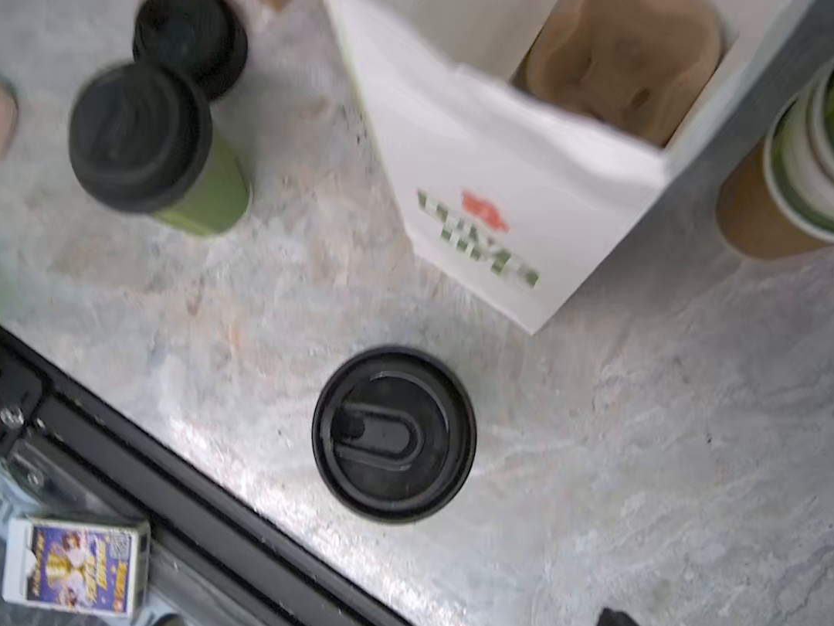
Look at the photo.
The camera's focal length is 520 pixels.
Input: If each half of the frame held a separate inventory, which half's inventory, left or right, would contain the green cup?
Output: Left.
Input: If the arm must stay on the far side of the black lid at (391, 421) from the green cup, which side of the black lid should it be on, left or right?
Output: Right.
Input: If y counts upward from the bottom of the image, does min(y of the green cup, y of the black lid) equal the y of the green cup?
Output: No.
